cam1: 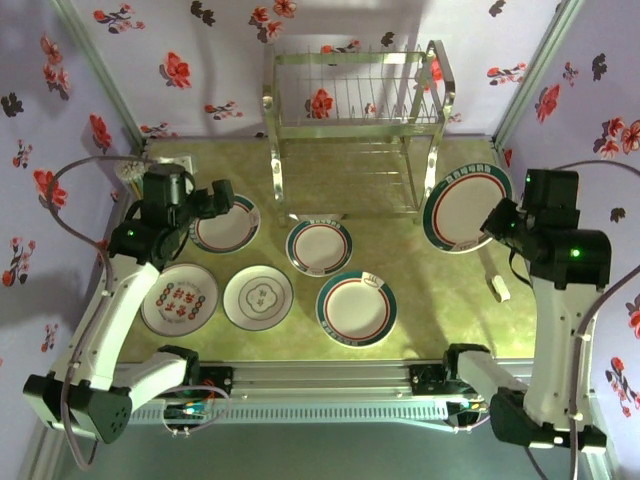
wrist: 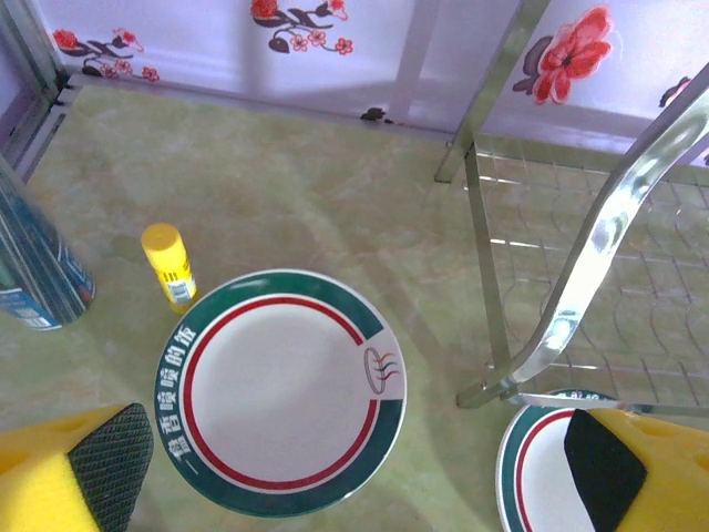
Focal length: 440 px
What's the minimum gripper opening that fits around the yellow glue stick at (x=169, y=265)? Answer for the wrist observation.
~1.0 in.

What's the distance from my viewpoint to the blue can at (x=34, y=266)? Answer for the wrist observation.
~12.0 in.

